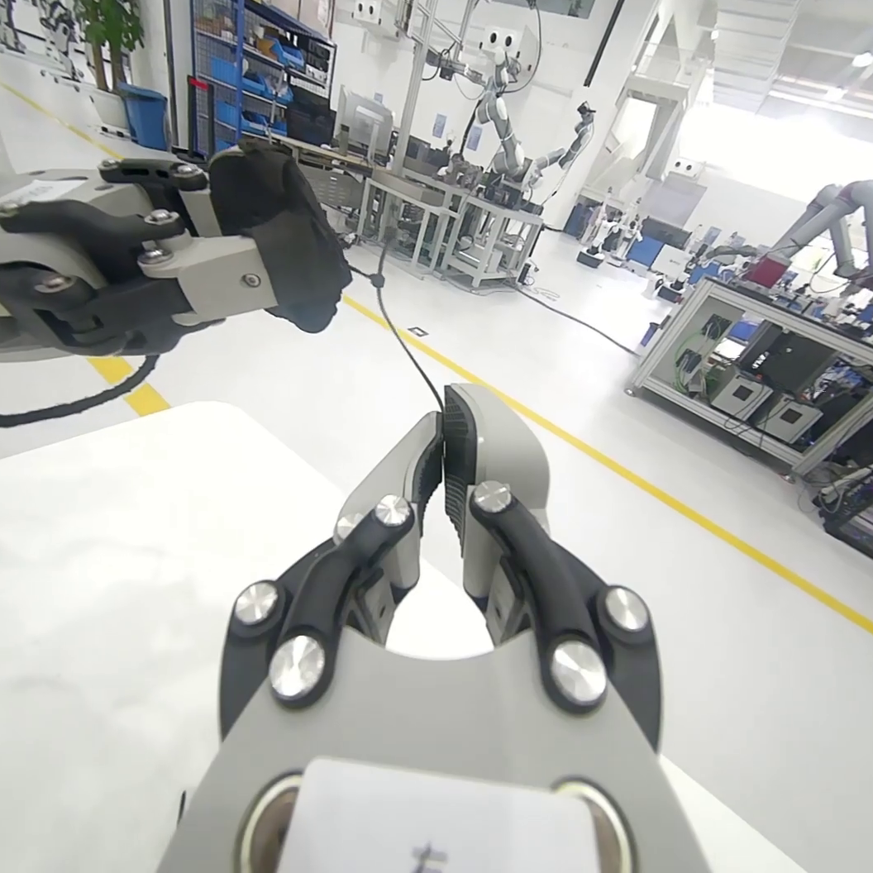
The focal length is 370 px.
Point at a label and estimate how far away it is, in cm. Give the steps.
Position in the image: (360, 817)
Endpoints: (293, 815), (590, 815)
Apparent size = 590 − 293 = 297 px
Real size ≈ 3.6 cm
Distance from the camera = focal length × real size ÷ apparent size = 370 × 3.6 ÷ 297 = 4.5 cm
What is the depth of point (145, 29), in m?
3.769
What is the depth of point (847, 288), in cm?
247.6
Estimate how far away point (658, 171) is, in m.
5.669
